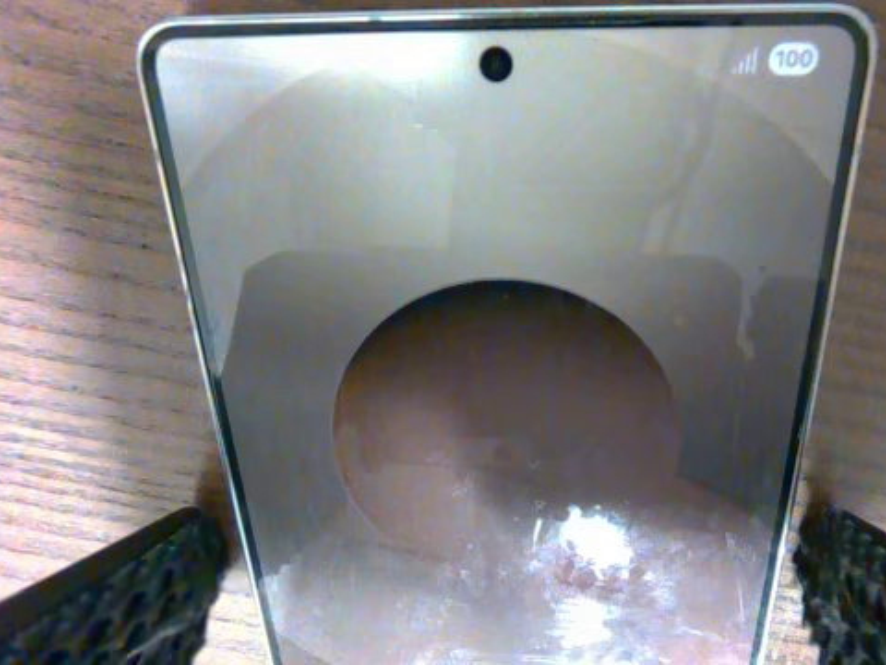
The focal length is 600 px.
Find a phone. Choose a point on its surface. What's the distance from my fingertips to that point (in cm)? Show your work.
Where the fingertips would meet: pixel (509, 545), depth ≈ 9.5 cm
Phone: pixel (508, 200), depth ≈ 7.0 cm
Ahead = object depth - fingertip depth = 7.0 - 9.5 = -2.5 cm
Right of the fingertips ≈ 0.0 cm
Down from the fingertips ≈ -4.9 cm
Distance = sqrt(ahead^2 + right^2 + down^2) = sqrt((-2.5)^2 + 0.0^2 + (-4.9)^2) = 5.5 cm
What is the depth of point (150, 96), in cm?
7.0
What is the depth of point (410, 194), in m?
0.070
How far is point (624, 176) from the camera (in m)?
0.069
